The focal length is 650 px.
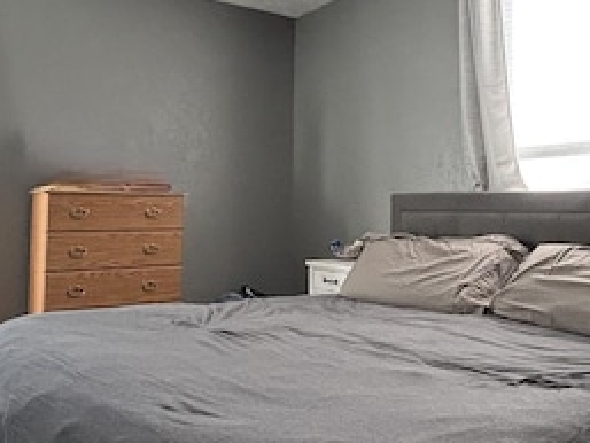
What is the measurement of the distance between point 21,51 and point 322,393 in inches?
128

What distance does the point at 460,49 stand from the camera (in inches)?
132

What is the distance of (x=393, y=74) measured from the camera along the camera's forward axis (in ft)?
12.9

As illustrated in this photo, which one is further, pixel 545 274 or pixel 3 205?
pixel 3 205

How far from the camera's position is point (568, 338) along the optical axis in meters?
2.07

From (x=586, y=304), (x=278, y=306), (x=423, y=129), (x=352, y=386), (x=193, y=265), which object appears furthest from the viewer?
(x=193, y=265)

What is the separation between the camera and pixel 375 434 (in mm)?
1136

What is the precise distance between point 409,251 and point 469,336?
0.86 metres

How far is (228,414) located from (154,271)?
2.64 m

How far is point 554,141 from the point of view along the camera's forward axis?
118 inches

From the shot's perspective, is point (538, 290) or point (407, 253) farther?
point (407, 253)

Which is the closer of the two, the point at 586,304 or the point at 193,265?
the point at 586,304

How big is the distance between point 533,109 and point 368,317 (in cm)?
143

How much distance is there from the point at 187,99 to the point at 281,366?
10.1 ft

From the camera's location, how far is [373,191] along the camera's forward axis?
13.6 ft

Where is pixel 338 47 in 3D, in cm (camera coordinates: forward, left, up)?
(441, -31, 121)

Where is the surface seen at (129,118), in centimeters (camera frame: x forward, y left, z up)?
(422, 106, 68)

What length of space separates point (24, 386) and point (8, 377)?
0.51ft

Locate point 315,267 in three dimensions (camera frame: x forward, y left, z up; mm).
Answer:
(3813, -128, -251)

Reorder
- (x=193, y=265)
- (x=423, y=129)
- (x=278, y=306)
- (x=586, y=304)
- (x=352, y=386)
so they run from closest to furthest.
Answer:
(x=352, y=386)
(x=586, y=304)
(x=278, y=306)
(x=423, y=129)
(x=193, y=265)

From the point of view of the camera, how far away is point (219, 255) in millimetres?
4627

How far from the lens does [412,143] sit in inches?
151

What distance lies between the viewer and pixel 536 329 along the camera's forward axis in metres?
2.21
